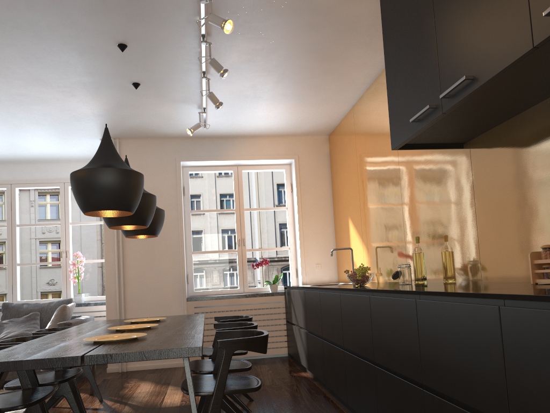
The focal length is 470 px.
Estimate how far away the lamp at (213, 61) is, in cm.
354.9
